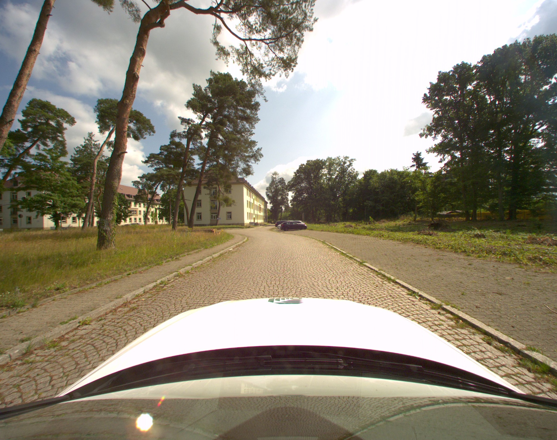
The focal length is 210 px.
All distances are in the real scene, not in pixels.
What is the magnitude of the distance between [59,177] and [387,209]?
73.3 meters

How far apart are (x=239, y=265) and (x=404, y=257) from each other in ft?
20.6

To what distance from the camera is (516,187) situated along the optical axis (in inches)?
1265

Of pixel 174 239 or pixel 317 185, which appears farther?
pixel 317 185

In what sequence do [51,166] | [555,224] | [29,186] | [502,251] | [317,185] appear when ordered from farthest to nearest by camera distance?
1. [317,185]
2. [51,166]
3. [29,186]
4. [555,224]
5. [502,251]

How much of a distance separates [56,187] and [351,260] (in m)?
45.9

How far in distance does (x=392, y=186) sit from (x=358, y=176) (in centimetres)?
1469

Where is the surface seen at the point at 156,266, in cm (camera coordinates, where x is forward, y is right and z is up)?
(731, -443, -164)

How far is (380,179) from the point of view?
63.7m

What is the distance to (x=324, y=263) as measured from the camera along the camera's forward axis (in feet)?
24.3

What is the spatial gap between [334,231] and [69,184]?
41.5 metres

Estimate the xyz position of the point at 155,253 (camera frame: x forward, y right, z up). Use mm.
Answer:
(8457, -5131, -1406)

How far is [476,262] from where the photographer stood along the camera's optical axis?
6747 millimetres

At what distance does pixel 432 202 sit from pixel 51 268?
53.0 meters

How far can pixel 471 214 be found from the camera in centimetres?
3823

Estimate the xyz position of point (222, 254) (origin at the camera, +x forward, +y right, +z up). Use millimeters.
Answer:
(10454, -3010, -1758)

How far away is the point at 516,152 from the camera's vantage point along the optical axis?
1182 inches

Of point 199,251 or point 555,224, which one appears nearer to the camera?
point 199,251

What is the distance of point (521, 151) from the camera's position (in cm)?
2995

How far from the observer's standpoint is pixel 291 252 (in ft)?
32.1

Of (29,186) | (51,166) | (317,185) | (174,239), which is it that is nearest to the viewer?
(174,239)

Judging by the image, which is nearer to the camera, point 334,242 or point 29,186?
point 334,242

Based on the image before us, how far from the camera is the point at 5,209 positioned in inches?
2318
